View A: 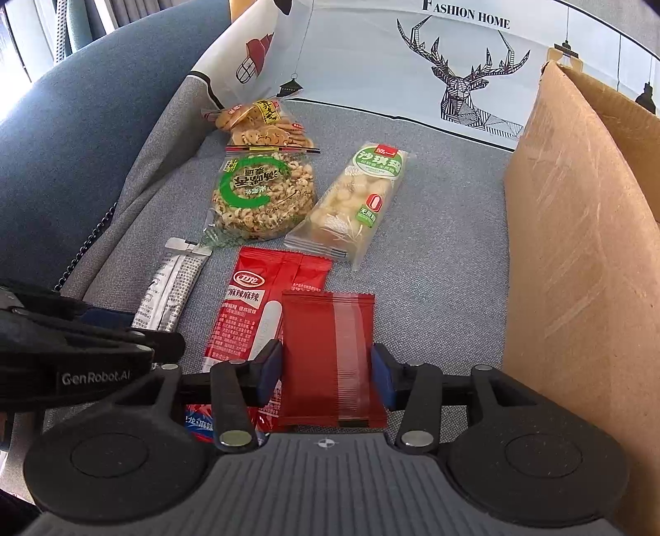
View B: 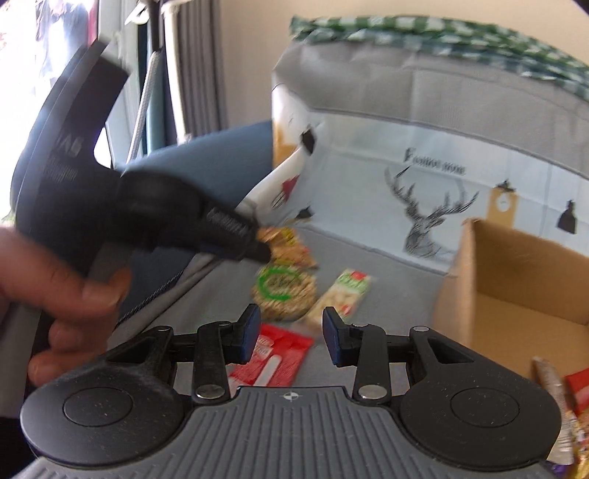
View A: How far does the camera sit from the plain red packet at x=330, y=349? 0.141 m
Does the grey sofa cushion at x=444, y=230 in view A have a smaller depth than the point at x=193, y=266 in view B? yep
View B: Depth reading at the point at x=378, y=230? 0.485 m
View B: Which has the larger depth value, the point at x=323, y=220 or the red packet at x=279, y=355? the point at x=323, y=220
